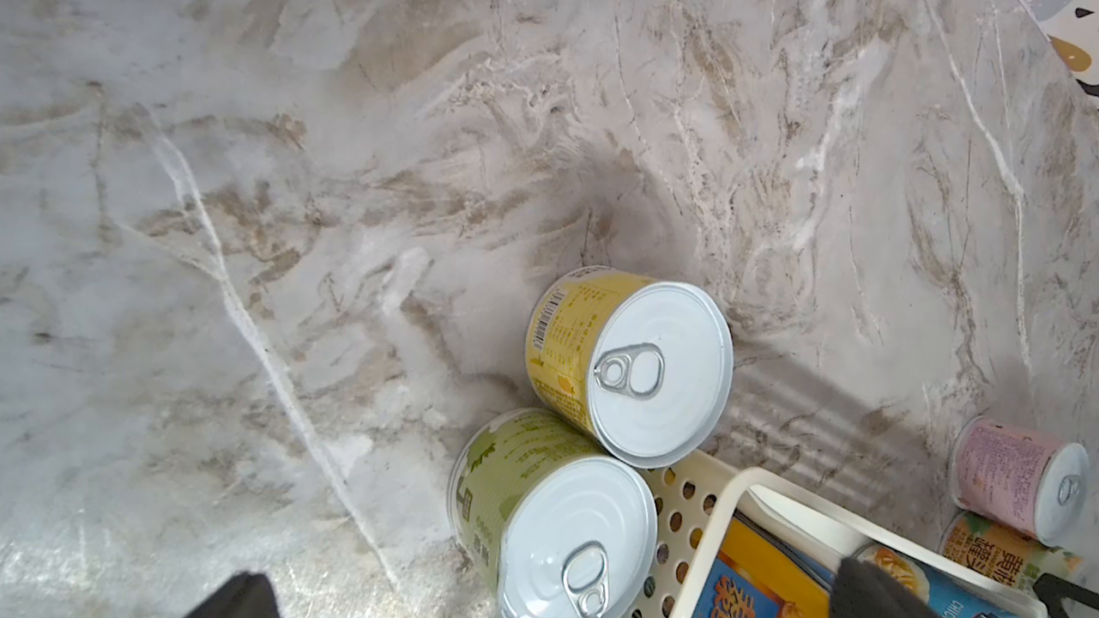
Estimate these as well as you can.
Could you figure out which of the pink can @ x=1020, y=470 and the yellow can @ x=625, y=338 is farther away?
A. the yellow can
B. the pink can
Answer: B. the pink can
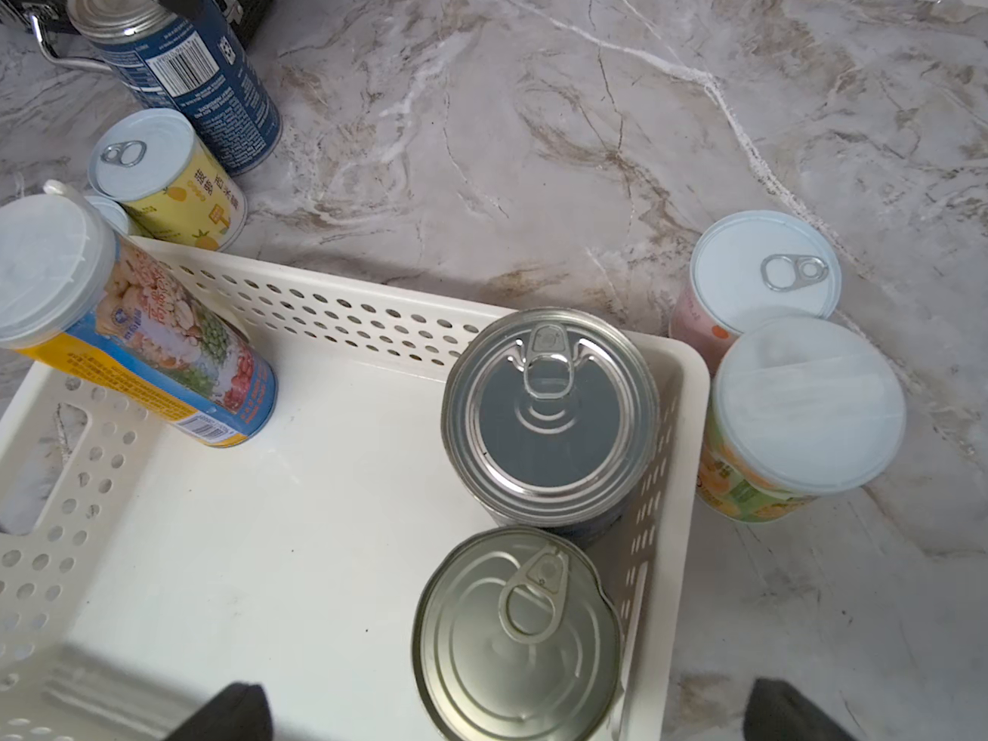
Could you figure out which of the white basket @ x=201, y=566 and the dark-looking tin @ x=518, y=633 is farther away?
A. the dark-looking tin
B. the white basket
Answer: B. the white basket
